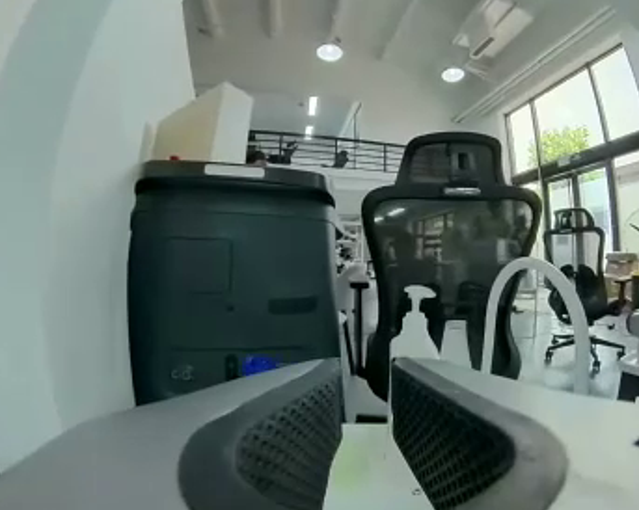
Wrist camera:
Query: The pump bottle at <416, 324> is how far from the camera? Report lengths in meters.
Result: 0.396 meters
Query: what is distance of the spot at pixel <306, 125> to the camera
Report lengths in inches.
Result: 263.1 inches
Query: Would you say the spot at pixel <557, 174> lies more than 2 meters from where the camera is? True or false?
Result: True
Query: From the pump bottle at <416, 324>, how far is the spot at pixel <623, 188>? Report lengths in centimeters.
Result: 594.2 centimeters
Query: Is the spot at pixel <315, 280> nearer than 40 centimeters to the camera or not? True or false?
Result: False
